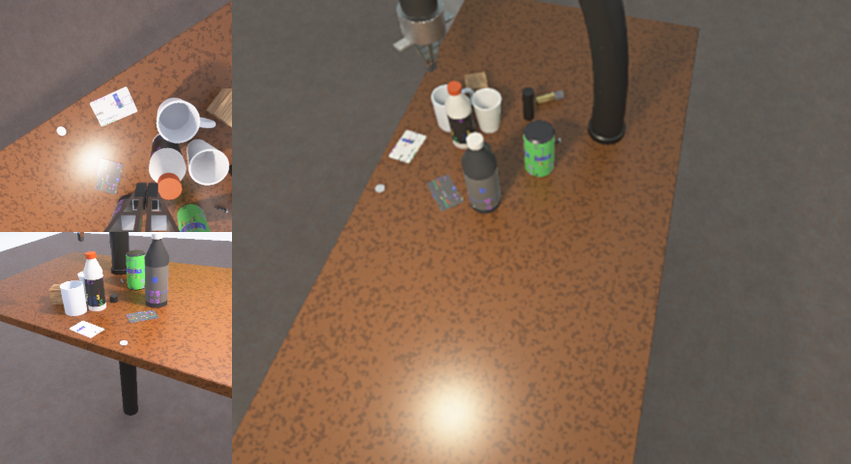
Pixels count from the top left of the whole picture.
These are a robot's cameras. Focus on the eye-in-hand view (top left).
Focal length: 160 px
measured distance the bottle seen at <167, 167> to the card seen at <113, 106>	18.8 cm
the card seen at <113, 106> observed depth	35.0 cm
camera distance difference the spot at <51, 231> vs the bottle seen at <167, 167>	25.7 cm
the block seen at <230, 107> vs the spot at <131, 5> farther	the spot at <131, 5>
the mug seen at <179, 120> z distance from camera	31.3 cm
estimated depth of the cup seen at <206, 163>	28.5 cm
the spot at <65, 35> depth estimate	124.7 cm
